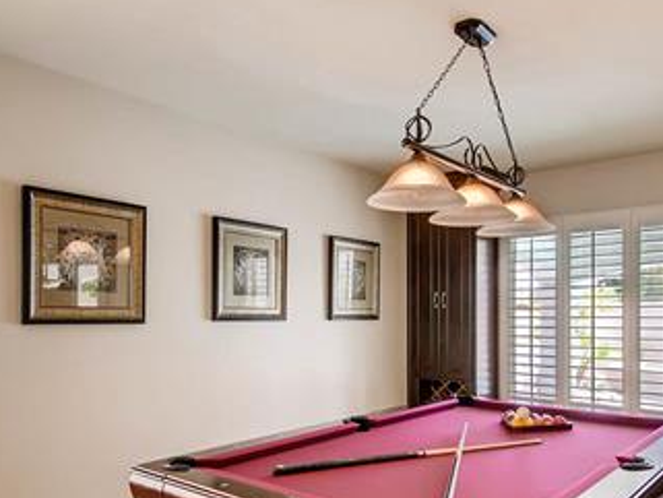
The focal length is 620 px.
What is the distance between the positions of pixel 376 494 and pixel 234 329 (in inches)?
89.5

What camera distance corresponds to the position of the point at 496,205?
264 centimetres

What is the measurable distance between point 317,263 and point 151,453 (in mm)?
1889

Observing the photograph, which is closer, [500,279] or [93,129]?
[93,129]

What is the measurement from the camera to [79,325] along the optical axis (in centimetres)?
312

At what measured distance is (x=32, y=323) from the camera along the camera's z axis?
292cm

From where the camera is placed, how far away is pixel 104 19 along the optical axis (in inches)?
104

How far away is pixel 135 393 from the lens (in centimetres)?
335

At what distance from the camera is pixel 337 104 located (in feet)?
12.0

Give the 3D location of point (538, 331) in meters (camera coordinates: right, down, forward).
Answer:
(1.66, 0.71, 5.00)

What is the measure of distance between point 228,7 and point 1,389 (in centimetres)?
197

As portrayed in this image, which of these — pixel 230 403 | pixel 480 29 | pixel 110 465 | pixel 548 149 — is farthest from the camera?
pixel 548 149

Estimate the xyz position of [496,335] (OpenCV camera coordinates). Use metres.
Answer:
(1.38, 0.77, 5.18)

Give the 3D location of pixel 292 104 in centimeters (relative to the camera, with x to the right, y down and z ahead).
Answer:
(-23, -78, 364)

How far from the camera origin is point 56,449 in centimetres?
296

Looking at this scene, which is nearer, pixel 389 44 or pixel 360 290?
pixel 389 44

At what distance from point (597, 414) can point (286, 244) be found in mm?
2275

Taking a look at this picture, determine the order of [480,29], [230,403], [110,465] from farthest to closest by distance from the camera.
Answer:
[230,403], [110,465], [480,29]

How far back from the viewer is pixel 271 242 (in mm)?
4256

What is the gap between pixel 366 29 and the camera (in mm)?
2729

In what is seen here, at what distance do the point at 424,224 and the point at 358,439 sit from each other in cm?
309

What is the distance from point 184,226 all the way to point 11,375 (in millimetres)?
1307
